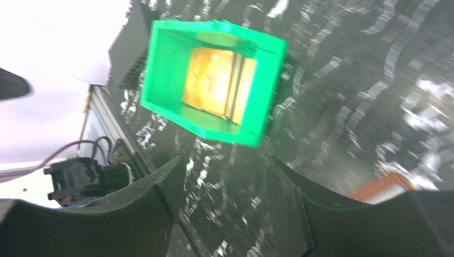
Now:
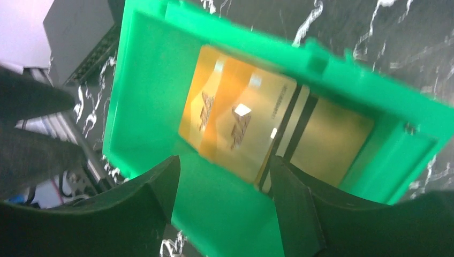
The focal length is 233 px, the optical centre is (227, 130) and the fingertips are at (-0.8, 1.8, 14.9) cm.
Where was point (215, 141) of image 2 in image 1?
[200, 96]
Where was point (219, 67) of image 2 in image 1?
[200, 56]
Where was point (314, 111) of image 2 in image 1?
[244, 65]
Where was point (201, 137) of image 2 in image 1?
[193, 97]
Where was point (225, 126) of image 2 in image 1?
[204, 86]
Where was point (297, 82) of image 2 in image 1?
[235, 53]
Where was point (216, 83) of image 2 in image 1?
[198, 65]
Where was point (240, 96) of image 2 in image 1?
[210, 67]
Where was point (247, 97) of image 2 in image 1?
[213, 67]
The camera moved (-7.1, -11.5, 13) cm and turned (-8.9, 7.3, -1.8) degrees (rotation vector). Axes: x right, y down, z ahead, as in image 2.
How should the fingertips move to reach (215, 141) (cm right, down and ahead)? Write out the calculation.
Match in image 1: (200, 96)
Lens distortion: small
Corrected for the turn = (200, 96) rotated by (8.9, -7.3, 1.8) degrees = (169, 55)
Shift in y = 55 - 141 = -86 px
Pixels from centre = 55 - 130 = -75 px
Depth = (focal length × move down - pixels from centre × move ahead) / shift = (233 × (-11.5) - (-75) × 13) / (-86) = (-2679.5 - (-975)) / (-86) = -1704.5 / (-86) = 19.8 cm
Right of the camera = (x - centre x) × depth / focal length = (215 - 227) × 19.8 / 233 = -1.0 cm
Down from the camera = (y - centre y) × depth / focal length = (141 - 130) × 19.8 / 233 = 0.9 cm
From the fingertips = (right, down, depth) - fingertips = (-1.0, 0.9, 19.8) - (-0.8, 1.8, 14.9) = (-0.2, -0.9, 4.9) cm
Between the fingers? no
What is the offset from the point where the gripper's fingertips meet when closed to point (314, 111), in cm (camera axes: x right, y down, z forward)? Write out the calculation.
Match in image 1: (244, 65)
Lens distortion: small
Corrected for the turn = (244, 65) rotated by (8.9, -7.3, 1.8) degrees = (217, 24)
Shift in x = 217 - 314 = -97 px
Pixels from centre = 217 - 227 = -10 px
Depth = (focal length × move right - pixels from centre × move ahead) / shift = (233 × (-7.1) - (-10) × 13) / (-97) = (-1654.3 - (-130)) / (-97) = -1524.3 / (-97) = 15.7 cm
Right of the camera = (x - centre x) × depth / focal length = (314 - 227) × 15.7 / 233 = 5.9 cm
Down from the camera = (y - centre y) × depth / focal length = (111 - 130) × 15.7 / 233 = -1.3 cm
From the fingertips = (right, down, depth) - fingertips = (5.9, -1.3, 15.7) - (-0.8, 1.8, 14.9) = (6.7, -3.1, 0.8) cm
Between the fingers? no
